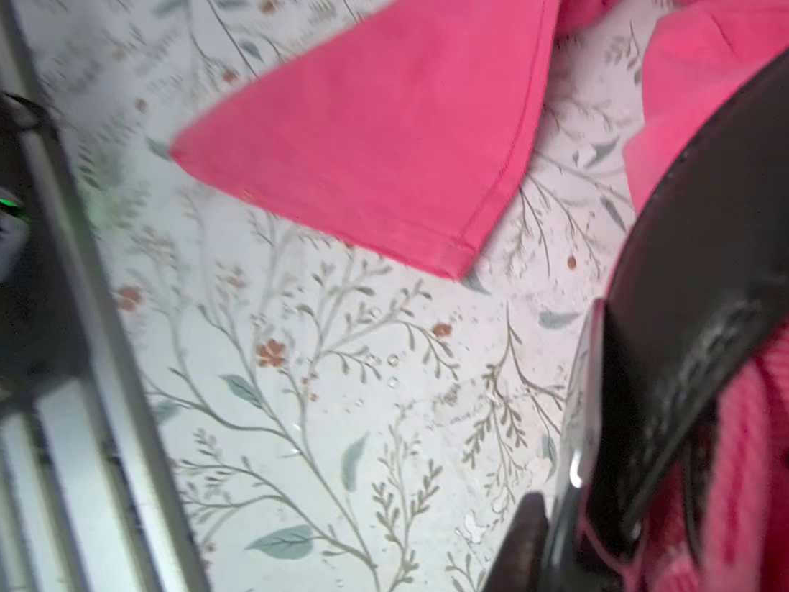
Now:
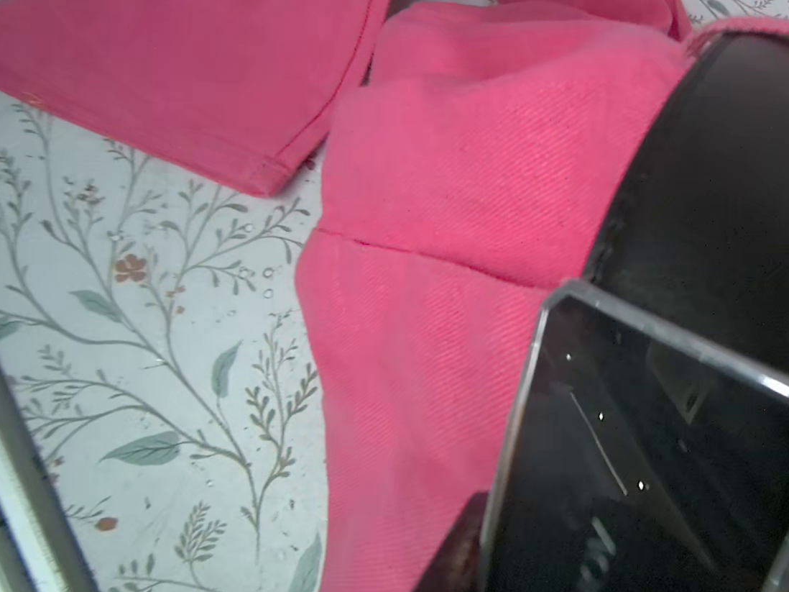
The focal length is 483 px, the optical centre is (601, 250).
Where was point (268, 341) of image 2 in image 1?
[392, 433]
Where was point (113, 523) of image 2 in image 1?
out of view
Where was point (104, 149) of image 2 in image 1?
[249, 232]
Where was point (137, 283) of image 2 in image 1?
[276, 369]
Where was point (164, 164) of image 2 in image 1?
[300, 246]
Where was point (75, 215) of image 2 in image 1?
[225, 298]
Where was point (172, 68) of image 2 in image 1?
[308, 150]
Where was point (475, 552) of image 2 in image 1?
on the gripper
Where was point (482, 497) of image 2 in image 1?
on the gripper
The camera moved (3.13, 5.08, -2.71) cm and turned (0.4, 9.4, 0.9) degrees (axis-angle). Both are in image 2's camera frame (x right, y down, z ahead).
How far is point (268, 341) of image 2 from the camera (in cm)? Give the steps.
Same point in image 1: (392, 433)
Lens distortion: small, but non-square pixels can throw off triangulation
Depth by eye ≈ 27.1 cm
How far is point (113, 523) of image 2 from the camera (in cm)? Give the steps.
Same point in image 1: out of view, so can't triangulate
Depth by eye ≈ 23.6 cm
